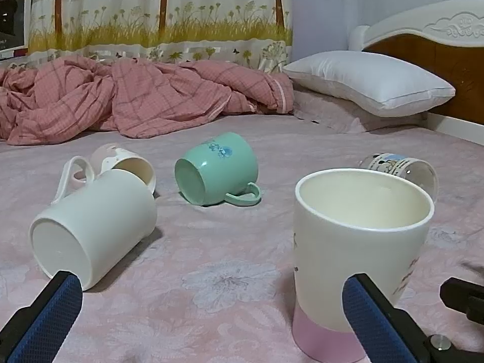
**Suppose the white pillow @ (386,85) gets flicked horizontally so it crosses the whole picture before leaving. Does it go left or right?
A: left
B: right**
A

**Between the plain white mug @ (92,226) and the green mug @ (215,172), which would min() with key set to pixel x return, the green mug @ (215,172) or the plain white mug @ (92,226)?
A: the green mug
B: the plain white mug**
B

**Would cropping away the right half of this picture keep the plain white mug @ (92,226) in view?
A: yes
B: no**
A

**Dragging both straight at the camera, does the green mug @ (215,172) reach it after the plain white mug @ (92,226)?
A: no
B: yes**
B

